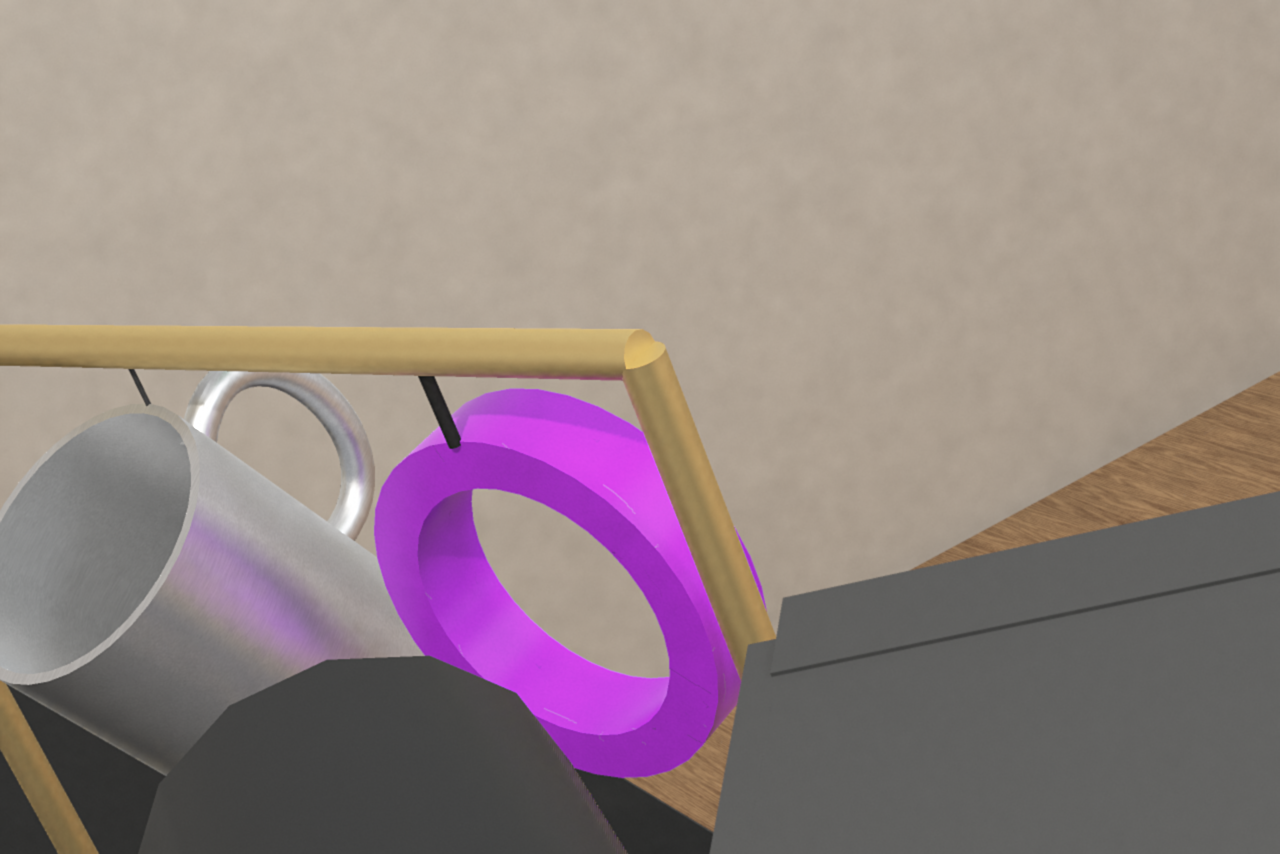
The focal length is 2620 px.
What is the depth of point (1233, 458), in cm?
300.9
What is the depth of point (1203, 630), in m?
0.263
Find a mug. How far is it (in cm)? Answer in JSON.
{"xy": [218, 585], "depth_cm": 67.2}
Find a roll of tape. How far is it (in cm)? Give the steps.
Location: (498, 636)
Opposite edges: (471, 400), (619, 776)
Size in the image = √((619 − 471)² + (776 − 400)²) = 404 px
Physical size ≈ 10.6 cm
Depth = focal length × physical size ÷ size in the image = 2620 × 10.6 ÷ 404 = 68.7 cm
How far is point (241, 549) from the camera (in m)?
0.678
